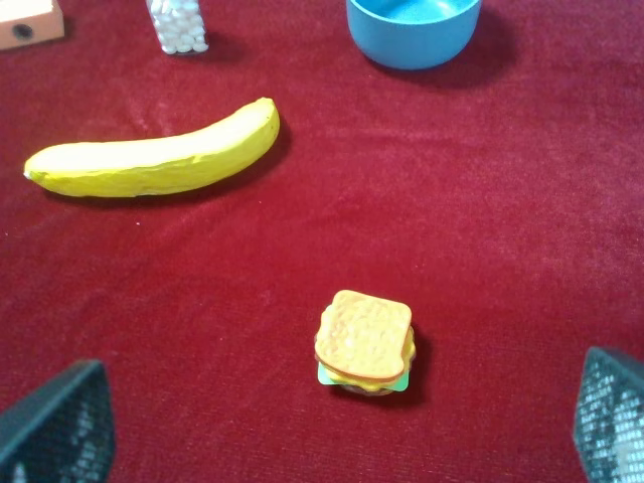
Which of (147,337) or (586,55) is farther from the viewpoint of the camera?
(586,55)

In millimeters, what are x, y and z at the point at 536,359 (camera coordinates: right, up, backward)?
(128, -71, -371)

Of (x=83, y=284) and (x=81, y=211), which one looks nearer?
(x=83, y=284)

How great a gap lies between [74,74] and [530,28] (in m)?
0.395

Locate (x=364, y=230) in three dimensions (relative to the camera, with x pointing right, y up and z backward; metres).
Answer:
(0.028, 0.008, -0.429)

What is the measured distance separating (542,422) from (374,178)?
20.1 cm

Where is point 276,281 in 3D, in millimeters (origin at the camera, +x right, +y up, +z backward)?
(-32, -26, -411)

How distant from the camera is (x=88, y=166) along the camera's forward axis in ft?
1.417

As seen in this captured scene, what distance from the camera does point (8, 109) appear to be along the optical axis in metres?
0.516

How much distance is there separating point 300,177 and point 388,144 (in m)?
0.074

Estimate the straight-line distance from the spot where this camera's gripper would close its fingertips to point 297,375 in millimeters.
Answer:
260

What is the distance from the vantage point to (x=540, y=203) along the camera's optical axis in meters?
0.433

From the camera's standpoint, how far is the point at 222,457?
1.154 ft

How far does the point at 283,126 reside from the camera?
1.599 ft

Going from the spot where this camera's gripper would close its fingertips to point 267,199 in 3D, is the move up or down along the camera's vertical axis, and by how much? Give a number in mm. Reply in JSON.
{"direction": "up", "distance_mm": 61}

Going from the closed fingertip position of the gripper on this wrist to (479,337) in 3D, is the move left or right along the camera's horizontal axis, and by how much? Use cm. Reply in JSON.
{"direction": "right", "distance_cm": 9.4}

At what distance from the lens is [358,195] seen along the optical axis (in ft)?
1.463

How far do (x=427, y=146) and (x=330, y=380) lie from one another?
205mm

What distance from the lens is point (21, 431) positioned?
88 mm

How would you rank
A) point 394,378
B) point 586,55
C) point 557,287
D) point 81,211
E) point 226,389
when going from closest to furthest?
point 394,378, point 226,389, point 557,287, point 81,211, point 586,55

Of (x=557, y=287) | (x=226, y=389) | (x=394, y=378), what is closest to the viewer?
(x=394, y=378)

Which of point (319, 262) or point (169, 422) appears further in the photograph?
point (319, 262)

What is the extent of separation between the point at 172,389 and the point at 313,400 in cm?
8.7

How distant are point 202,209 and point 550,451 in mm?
276

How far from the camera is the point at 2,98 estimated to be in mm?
523

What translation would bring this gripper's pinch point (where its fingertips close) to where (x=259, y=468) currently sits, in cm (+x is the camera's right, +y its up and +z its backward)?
(-3.9, -9.7, -22.7)

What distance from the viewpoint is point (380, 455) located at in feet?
1.136
